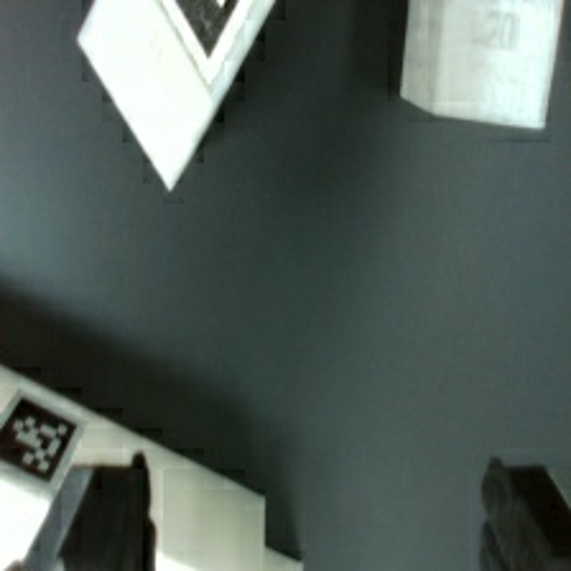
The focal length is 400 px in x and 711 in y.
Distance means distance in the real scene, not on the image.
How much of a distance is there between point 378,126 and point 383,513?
9.0 centimetres

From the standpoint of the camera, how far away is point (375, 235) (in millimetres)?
144

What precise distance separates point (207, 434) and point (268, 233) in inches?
2.04

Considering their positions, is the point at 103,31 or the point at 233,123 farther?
the point at 233,123

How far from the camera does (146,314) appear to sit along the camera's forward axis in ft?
0.481

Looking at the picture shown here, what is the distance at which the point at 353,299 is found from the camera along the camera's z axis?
14.9 cm

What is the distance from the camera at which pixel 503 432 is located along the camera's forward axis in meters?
0.163

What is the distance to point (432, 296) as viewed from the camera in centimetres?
15.0

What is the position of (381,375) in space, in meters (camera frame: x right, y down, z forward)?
(0.035, 0.021, 0.155)

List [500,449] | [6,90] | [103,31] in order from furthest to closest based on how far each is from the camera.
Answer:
[500,449] → [6,90] → [103,31]

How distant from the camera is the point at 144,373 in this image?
0.151m

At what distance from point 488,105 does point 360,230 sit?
0.048m

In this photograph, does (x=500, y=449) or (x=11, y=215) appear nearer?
(x=11, y=215)

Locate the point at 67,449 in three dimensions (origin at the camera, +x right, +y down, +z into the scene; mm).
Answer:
(-77, 33, 140)

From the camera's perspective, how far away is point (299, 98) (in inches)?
5.28

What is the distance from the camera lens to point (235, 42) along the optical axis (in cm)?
10.2

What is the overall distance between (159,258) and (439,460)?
118 mm

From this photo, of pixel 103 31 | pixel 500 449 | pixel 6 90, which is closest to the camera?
pixel 103 31

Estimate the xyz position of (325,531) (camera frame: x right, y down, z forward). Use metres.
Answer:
(0.015, 0.059, 0.168)

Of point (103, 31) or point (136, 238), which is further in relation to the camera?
point (136, 238)

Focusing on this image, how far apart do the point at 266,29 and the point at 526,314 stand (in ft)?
0.371

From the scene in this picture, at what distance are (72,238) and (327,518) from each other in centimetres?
11.4

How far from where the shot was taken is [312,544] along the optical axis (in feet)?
0.555
